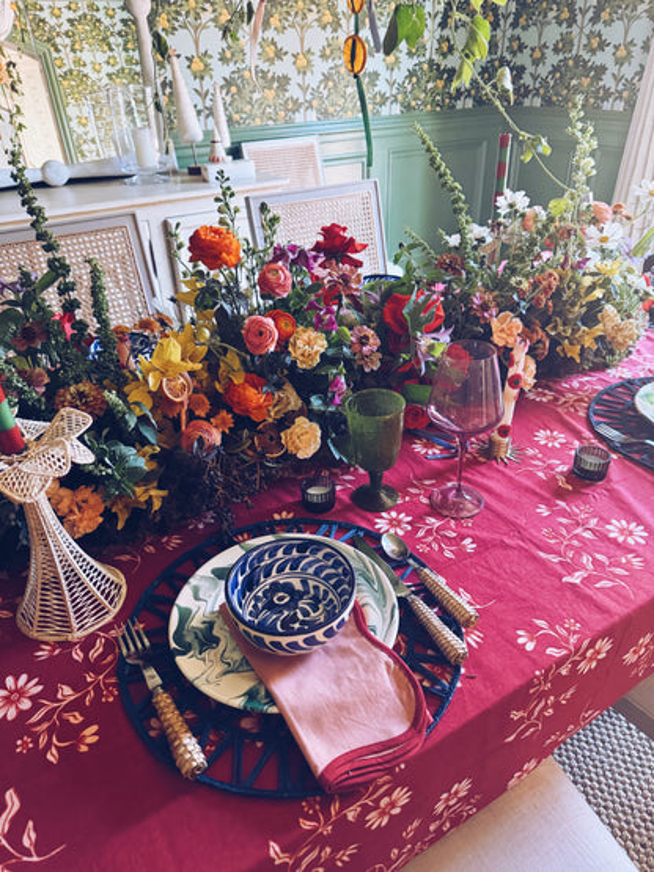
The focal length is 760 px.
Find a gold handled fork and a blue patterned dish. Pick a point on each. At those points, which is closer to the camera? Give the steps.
Gold handled fork: at (162, 703), depth ≈ 78.0 cm
Blue patterned dish: at (291, 594), depth ≈ 87.0 cm
Comparison: 78.0 < 87.0
Answer: gold handled fork
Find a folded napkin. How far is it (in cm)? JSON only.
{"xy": [345, 703], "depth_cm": 76.9}
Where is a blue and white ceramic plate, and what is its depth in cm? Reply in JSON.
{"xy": [219, 644], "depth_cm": 84.0}
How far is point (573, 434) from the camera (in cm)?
127.7
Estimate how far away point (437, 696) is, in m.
0.797
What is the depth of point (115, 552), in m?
1.029
